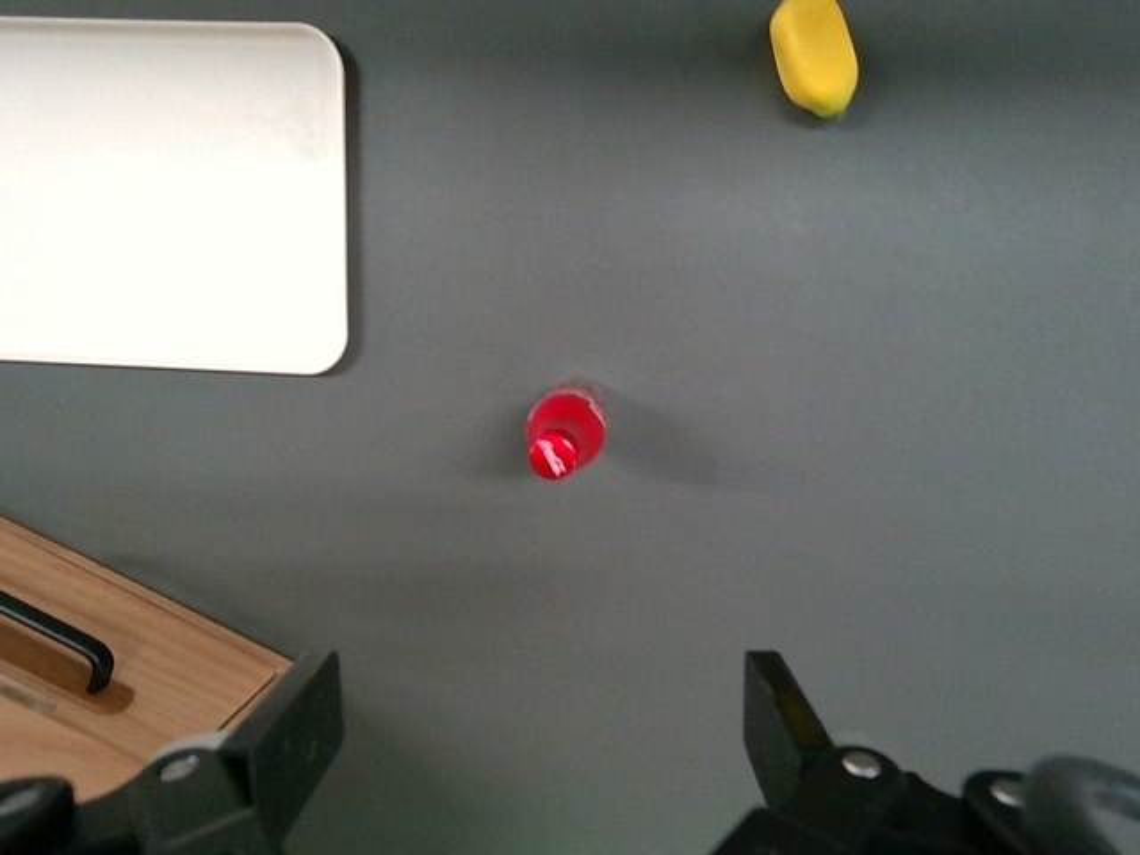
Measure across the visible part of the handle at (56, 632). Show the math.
Physical span ≈ 9.1 cm
Endpoints: (19, 599), (109, 680)
Span in pixels = √((109 − 19)² + (680 − 599)²) = 121 px
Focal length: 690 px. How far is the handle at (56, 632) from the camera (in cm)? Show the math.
Depth = focal length × physical span / span in pixels = 690 × 9.1 / 121 = 51.9 cm
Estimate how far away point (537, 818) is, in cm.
64.1
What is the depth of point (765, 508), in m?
0.578
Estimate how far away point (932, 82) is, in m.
0.515
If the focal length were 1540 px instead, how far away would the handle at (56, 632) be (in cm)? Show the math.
Depth = focal length × physical span / span in pixels = 1540 × 9.1 / 121 = 115.8 cm
